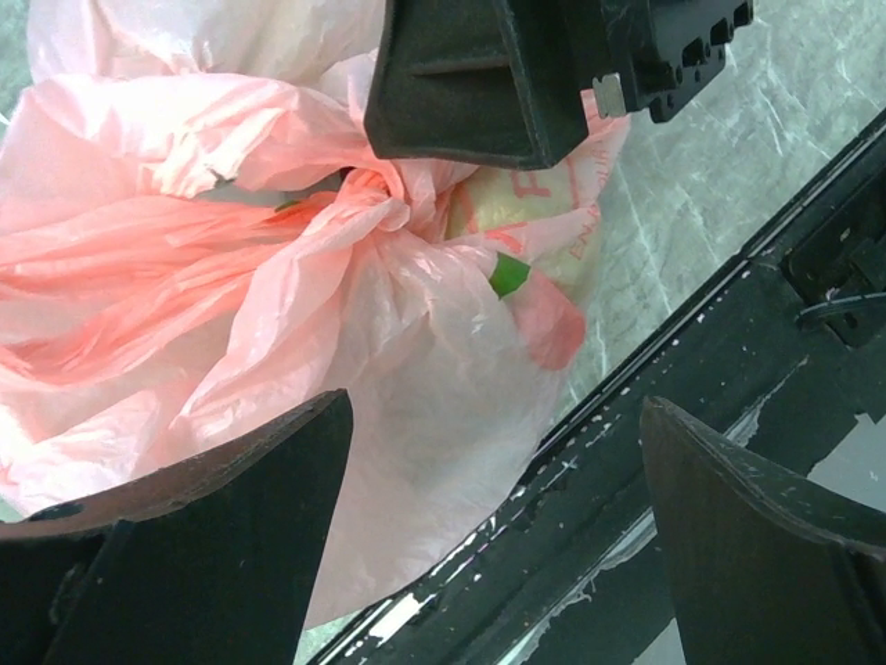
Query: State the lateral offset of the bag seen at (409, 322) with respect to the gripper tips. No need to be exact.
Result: 3 centimetres left
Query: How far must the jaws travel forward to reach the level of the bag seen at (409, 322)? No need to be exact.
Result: 4 centimetres
